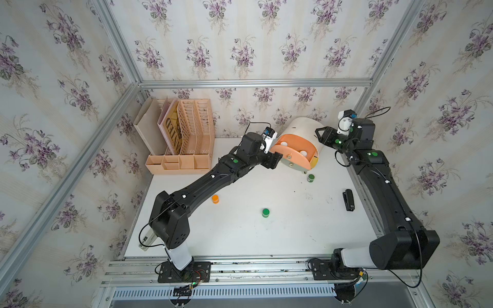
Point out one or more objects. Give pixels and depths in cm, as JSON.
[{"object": "yellow middle drawer", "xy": [314, 160], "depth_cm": 91.7}, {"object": "beige desk file organizer", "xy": [189, 133], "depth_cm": 121.7}, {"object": "green paint can near cabinet", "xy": [310, 179], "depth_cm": 100.1}, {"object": "green paint can", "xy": [266, 211], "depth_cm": 87.6}]
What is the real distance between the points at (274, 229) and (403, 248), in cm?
52.2
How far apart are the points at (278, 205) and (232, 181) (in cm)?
43.3
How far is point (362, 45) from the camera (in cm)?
86.0
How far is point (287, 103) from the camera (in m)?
1.089
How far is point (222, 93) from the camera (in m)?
1.045
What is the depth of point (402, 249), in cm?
40.2
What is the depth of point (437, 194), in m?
0.679
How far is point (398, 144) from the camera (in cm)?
84.8
